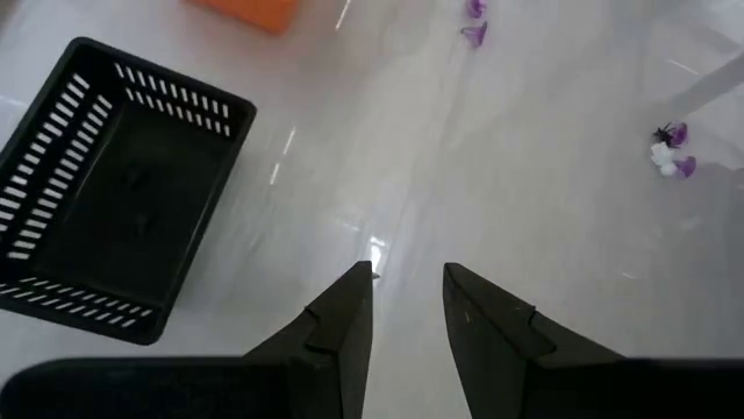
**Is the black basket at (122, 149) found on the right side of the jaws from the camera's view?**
nope

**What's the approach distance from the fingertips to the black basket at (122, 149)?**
166 millimetres

